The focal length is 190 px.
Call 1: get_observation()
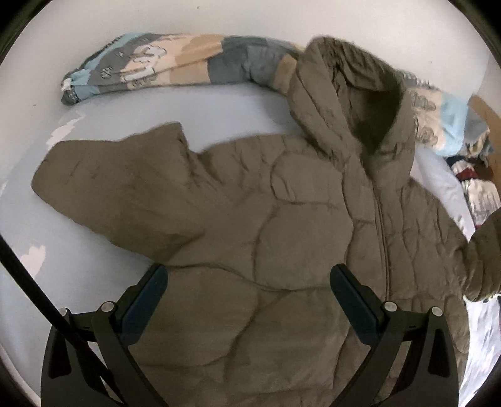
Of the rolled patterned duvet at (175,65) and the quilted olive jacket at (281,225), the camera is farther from the rolled patterned duvet.
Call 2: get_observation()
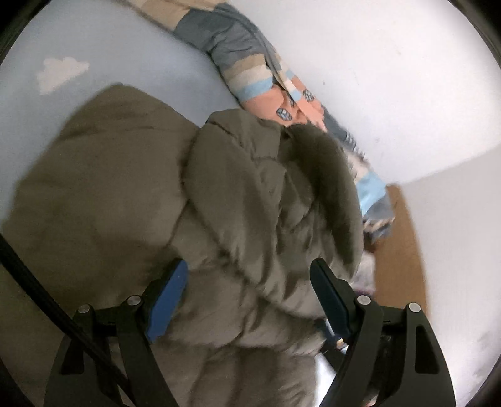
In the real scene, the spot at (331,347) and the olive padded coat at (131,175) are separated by 33.2 centimeters, point to point.
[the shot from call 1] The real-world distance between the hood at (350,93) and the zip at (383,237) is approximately 30.1 centimeters.
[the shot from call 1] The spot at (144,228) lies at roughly 14.9 centimeters from the camera.
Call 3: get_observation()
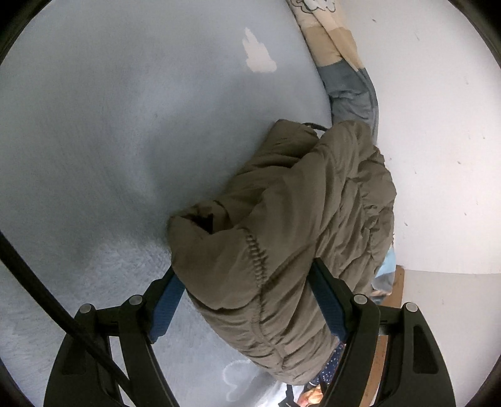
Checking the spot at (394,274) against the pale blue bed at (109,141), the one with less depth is the pale blue bed at (109,141).
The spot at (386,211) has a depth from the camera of 22.2 centimeters.
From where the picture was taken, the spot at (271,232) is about 9.4 centimeters away.
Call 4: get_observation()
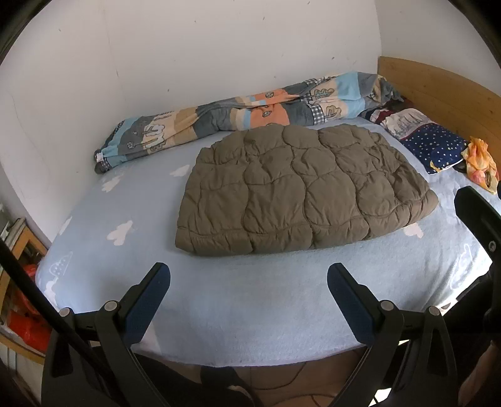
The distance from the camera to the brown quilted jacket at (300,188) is 31.2 centimeters.
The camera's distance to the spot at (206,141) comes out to 82.4 centimeters.
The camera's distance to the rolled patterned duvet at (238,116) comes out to 80.0 centimeters.
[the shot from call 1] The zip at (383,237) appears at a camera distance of 20.8 centimeters.
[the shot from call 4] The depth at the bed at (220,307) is 28.5 centimeters.
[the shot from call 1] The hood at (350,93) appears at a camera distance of 31.1 centimeters.
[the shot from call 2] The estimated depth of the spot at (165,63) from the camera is 25.0 centimeters.
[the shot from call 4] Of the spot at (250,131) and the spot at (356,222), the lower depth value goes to the spot at (356,222).
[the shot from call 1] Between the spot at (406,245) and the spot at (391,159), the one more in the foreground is the spot at (406,245).
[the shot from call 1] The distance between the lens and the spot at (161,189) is 16.8 centimeters.
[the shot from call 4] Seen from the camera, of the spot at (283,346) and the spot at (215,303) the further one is the spot at (215,303).
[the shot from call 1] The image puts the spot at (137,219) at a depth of 14.9 centimeters.
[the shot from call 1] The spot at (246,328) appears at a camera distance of 13.5 centimeters.
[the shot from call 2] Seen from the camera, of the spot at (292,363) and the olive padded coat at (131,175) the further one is the spot at (292,363).
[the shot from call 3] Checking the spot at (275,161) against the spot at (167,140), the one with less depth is the spot at (167,140).
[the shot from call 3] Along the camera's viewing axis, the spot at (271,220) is 9.8 centimeters out.
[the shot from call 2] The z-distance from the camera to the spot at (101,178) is 8.8 centimeters.
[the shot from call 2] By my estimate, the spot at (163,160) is 12.4 centimeters from the camera.
